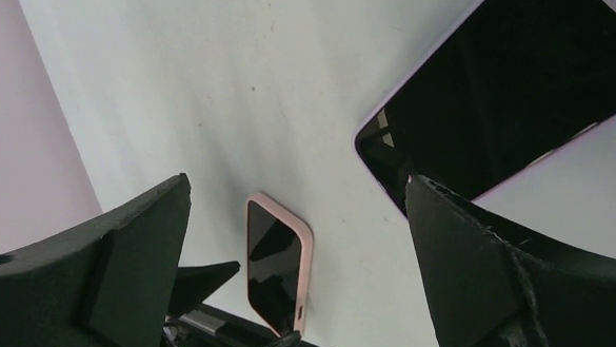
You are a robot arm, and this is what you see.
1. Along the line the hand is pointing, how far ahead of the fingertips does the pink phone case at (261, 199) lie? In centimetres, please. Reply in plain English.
About 10.9 cm along the axis.
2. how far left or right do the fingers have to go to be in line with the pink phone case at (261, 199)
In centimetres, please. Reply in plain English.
Close to 3.4 cm to the left.
